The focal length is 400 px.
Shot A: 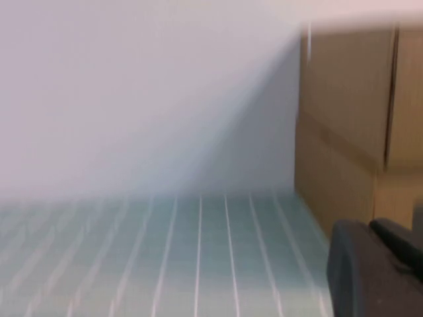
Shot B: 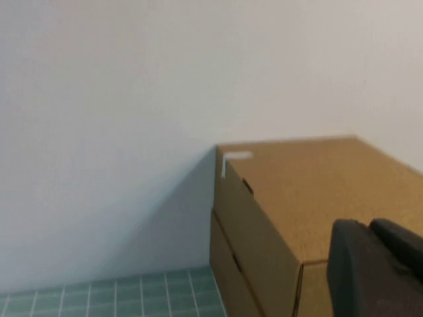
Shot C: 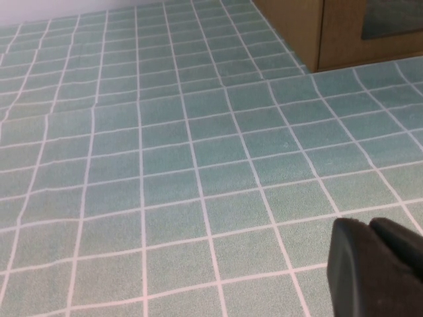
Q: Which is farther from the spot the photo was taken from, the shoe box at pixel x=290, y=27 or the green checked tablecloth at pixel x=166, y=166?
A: The shoe box.
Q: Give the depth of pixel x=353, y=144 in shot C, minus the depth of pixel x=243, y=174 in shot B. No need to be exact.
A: -12 inches.
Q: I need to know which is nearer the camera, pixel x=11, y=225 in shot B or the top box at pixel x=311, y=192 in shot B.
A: The top box at pixel x=311, y=192 in shot B.
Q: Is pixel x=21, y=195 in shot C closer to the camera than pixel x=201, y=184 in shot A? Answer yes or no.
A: Yes.
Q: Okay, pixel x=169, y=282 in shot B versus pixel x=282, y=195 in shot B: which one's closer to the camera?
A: Pixel x=282, y=195 in shot B.
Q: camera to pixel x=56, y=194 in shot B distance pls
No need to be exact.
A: Around 28 inches.
